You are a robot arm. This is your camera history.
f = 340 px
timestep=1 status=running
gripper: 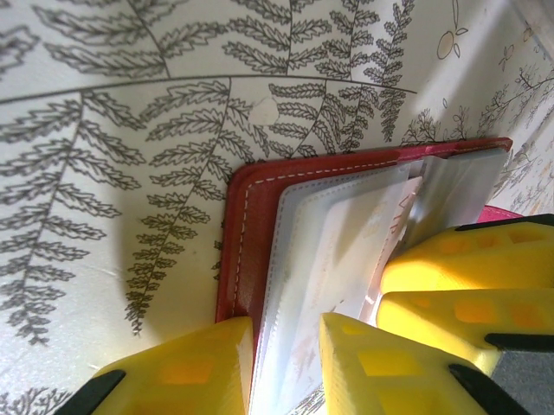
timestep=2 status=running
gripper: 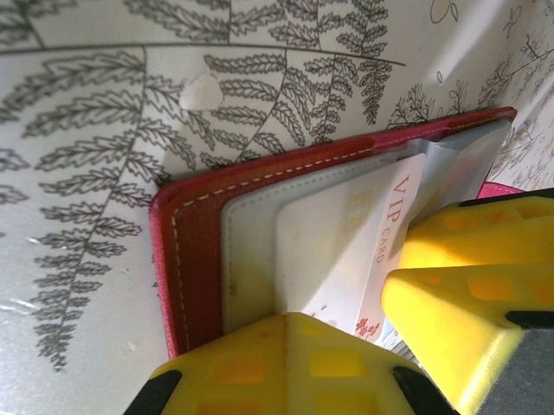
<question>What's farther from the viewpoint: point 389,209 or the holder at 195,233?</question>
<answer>point 389,209</answer>
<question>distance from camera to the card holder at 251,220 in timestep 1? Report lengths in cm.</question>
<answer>7.6</answer>
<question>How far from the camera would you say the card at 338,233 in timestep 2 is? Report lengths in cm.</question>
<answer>9.0</answer>
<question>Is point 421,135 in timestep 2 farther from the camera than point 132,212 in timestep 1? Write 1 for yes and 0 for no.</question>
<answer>1</answer>
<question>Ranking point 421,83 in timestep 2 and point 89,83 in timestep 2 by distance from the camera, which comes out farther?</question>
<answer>point 421,83 in timestep 2</answer>
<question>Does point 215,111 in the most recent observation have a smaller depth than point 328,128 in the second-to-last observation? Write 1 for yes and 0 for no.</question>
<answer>1</answer>
